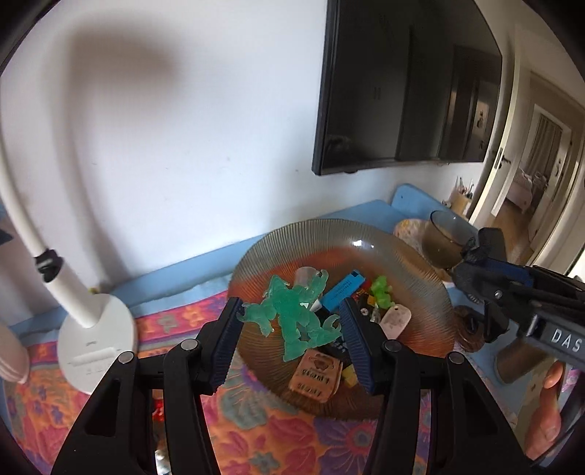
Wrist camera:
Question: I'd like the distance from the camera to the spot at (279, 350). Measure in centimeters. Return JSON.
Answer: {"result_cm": 22.8}

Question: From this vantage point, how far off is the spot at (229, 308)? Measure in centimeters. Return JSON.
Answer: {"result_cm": 9.9}

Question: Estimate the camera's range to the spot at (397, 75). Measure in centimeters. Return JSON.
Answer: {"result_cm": 21.4}

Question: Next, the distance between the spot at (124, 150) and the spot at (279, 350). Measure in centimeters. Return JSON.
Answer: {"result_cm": 29.9}

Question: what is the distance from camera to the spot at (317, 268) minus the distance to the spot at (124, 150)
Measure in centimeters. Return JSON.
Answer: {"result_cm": 13.3}

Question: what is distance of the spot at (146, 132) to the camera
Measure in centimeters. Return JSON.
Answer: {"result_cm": 20.4}

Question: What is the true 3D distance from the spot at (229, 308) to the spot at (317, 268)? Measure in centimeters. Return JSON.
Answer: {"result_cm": 24.4}

